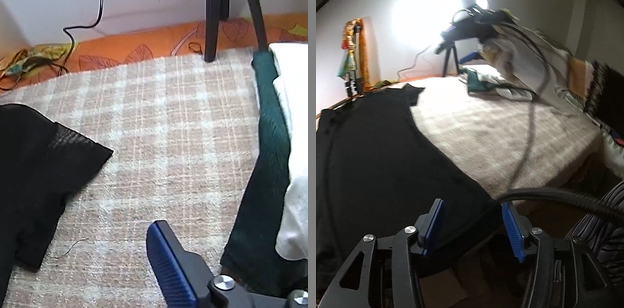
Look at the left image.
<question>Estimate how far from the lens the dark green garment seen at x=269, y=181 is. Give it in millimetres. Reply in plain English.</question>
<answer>The distance between the lens and the dark green garment seen at x=269, y=181 is 180 millimetres.</answer>
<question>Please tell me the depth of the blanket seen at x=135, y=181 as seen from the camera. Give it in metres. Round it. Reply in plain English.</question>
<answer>The blanket seen at x=135, y=181 is at a depth of 0.26 metres.</answer>
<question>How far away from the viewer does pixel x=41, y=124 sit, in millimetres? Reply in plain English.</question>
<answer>Relative to the camera, pixel x=41, y=124 sits at a depth of 317 millimetres.</answer>
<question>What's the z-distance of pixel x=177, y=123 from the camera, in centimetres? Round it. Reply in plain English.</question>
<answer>In this image, the depth of pixel x=177, y=123 is roughly 29 centimetres.</answer>
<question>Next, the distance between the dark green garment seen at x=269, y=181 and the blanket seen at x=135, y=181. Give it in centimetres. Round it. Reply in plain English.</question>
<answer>The distance from the dark green garment seen at x=269, y=181 to the blanket seen at x=135, y=181 is 13 centimetres.</answer>
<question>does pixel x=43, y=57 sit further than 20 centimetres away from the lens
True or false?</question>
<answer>True.</answer>
